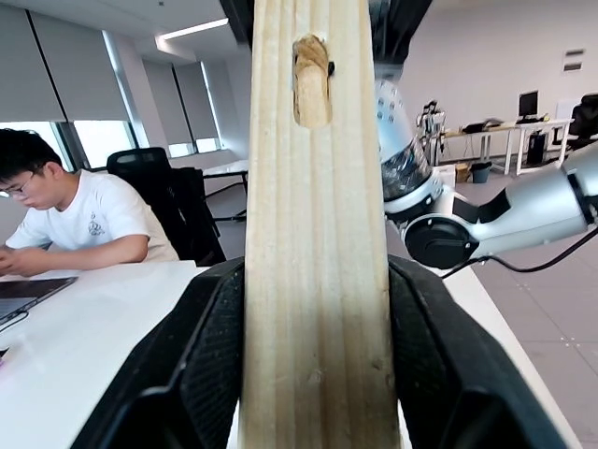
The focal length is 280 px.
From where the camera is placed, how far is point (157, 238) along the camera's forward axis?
109.4 cm

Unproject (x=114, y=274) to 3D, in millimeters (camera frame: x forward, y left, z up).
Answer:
(875, 599, -98)

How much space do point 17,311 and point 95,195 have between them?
0.451 metres

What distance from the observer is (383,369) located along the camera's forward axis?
70 millimetres

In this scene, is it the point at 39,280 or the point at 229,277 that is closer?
the point at 229,277

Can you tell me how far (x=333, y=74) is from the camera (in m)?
0.092

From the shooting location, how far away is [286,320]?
0.075 metres

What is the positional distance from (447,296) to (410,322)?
0.010 m

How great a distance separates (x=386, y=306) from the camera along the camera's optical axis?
74mm

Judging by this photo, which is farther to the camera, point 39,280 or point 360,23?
point 39,280

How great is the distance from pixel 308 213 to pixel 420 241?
298 mm

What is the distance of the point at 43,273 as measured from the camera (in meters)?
0.924

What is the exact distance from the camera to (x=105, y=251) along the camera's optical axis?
0.929m

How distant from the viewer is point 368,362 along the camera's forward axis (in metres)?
0.071

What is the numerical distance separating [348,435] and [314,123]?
0.285 feet

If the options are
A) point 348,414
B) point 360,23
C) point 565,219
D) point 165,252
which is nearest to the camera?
point 348,414

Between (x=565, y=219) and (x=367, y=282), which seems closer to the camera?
(x=367, y=282)

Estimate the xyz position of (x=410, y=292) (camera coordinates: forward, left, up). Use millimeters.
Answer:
(67, -24, -12)

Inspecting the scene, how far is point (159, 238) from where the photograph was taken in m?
1.117

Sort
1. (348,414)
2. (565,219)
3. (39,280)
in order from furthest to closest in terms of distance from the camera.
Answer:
(39,280) > (565,219) > (348,414)

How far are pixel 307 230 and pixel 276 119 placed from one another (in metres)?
0.038

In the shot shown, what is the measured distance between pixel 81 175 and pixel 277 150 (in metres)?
1.256

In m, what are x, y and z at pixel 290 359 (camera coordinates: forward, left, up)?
(0.073, 0.005, -0.030)
